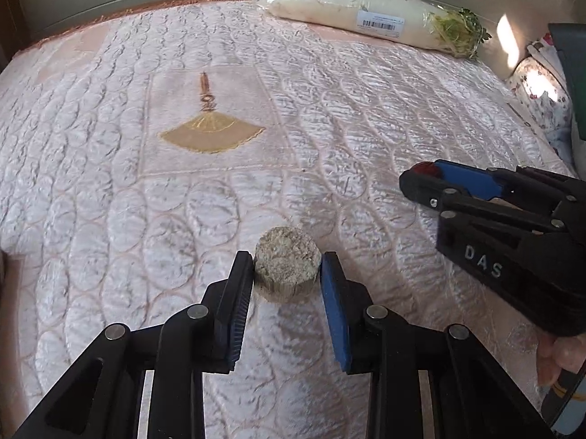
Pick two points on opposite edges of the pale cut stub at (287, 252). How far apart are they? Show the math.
Physical size ≈ 3.4 cm
Opposite edges: (286, 226), (289, 302)
Apparent size = √((289 − 286)² + (302 − 226)²) = 76 px
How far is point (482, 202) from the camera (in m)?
0.106
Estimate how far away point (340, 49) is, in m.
0.279
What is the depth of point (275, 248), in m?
0.118
